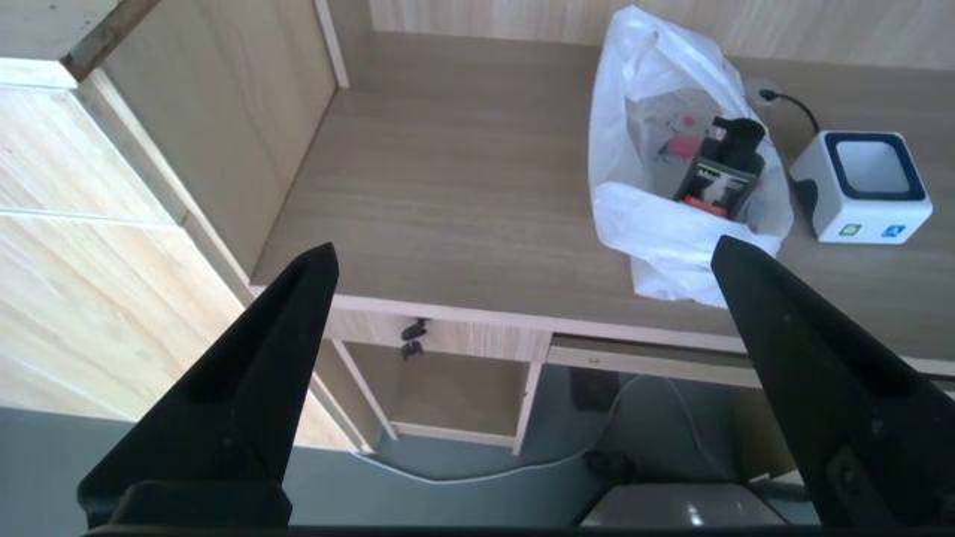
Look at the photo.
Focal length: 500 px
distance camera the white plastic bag 59.1cm
